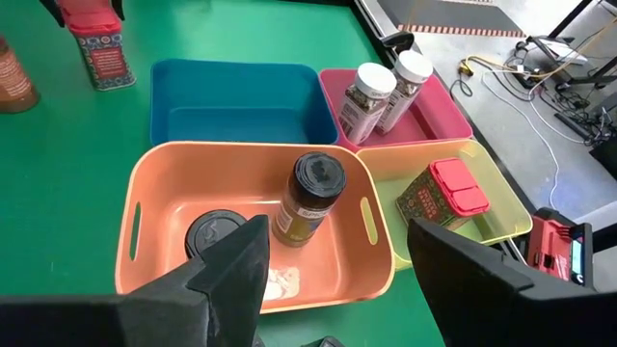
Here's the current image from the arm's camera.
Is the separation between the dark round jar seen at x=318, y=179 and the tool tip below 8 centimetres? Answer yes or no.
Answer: No
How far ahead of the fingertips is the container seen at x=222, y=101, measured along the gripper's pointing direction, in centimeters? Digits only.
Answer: 31.0
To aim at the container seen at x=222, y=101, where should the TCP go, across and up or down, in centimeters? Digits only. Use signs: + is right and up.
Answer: [-12.5, 0.3]
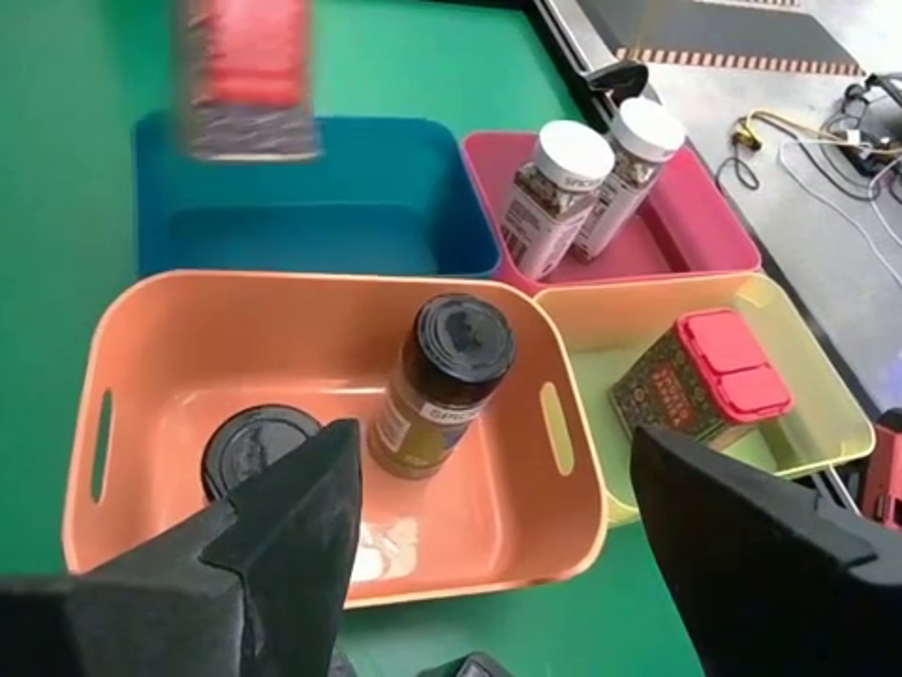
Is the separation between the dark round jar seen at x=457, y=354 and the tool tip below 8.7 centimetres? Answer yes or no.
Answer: No
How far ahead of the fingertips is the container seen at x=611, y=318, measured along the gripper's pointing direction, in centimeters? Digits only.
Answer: 26.0
